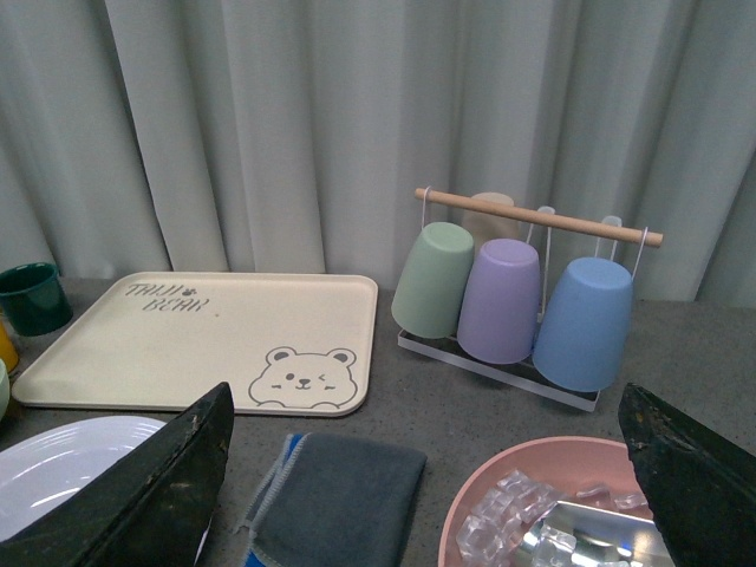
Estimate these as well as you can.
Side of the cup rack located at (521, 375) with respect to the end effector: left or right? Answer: Right.
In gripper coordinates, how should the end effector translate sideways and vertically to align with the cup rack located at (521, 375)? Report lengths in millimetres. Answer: Right 144 millimetres; down 262 millimetres.
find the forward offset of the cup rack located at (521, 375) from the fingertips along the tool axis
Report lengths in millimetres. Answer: Approx. 315 millimetres.
